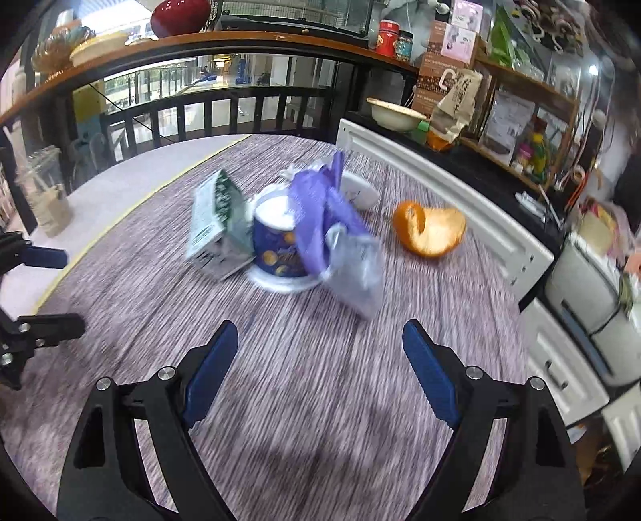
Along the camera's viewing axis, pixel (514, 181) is 20.9 in out.
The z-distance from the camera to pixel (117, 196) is 11.4 in.
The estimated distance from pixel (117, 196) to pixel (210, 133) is 39.1 in.
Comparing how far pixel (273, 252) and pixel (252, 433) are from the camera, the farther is pixel (273, 252).
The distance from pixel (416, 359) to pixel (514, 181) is 28.8 in.
